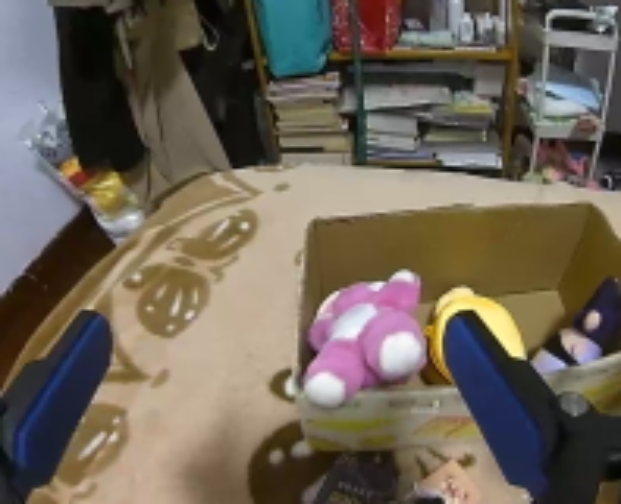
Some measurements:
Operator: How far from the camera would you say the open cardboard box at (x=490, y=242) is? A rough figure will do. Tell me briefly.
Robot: Roughly 33 cm from the viewpoint.
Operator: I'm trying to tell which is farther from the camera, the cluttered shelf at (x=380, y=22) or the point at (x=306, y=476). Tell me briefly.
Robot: Farther: the cluttered shelf at (x=380, y=22)
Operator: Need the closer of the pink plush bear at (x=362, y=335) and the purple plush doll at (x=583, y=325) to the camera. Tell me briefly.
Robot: Closer: the pink plush bear
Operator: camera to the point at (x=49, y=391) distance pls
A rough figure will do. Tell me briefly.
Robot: Approximately 7 cm.
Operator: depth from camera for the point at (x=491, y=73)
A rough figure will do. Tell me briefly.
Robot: Close to 101 cm.
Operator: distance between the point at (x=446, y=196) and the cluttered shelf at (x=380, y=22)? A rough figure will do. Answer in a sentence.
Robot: It comes to 63 cm.
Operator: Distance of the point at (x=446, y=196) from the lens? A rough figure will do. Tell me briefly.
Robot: Close to 52 cm.
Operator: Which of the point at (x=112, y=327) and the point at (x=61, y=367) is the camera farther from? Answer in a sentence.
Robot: The point at (x=112, y=327) is further away.
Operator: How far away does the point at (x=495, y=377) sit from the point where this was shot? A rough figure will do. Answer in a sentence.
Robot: Its depth is about 9 cm.
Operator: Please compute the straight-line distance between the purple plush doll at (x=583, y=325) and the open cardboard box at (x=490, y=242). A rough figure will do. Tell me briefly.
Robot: ~11 cm
